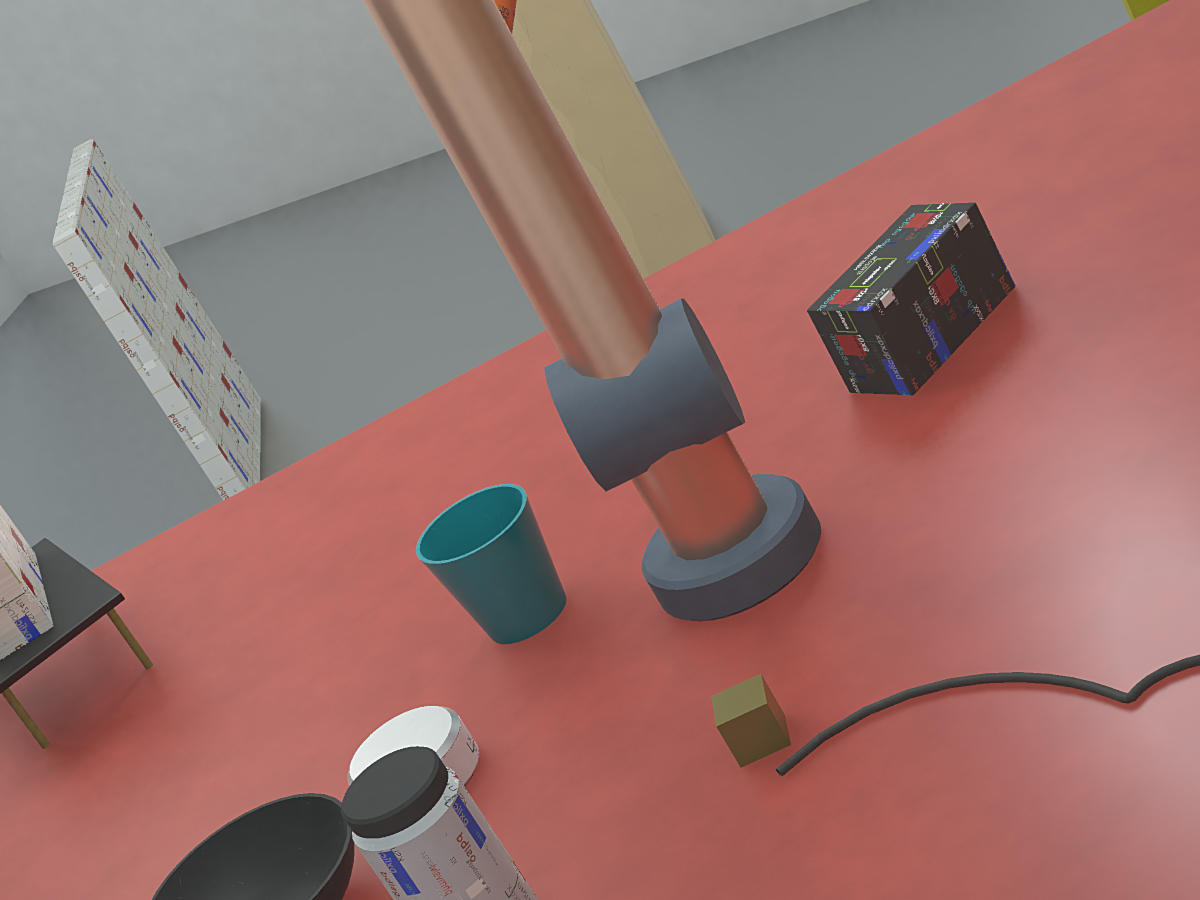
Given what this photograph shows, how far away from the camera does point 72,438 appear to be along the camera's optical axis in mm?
5046

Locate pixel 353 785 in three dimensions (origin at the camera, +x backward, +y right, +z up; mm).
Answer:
(-1501, -143, -195)

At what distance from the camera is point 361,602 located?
78.32 inches

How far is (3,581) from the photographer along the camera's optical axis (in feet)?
6.608

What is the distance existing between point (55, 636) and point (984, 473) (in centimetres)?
76.2

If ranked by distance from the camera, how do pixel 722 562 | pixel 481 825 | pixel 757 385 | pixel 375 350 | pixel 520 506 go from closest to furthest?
pixel 481 825 < pixel 722 562 < pixel 520 506 < pixel 757 385 < pixel 375 350

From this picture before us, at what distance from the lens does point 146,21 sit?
5.455m

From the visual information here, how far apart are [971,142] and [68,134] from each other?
3.867 m

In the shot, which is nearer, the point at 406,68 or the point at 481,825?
the point at 481,825

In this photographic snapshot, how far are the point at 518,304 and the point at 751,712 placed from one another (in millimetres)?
3008

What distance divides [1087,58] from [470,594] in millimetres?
765

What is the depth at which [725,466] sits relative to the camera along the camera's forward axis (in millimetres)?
1695

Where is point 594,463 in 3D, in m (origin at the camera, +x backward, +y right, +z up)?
(-1.663, -0.004, -0.009)

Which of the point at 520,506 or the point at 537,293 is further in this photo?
the point at 520,506

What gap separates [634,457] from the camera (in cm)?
166.6

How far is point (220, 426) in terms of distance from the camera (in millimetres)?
4330

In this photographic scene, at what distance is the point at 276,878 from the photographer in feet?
5.557
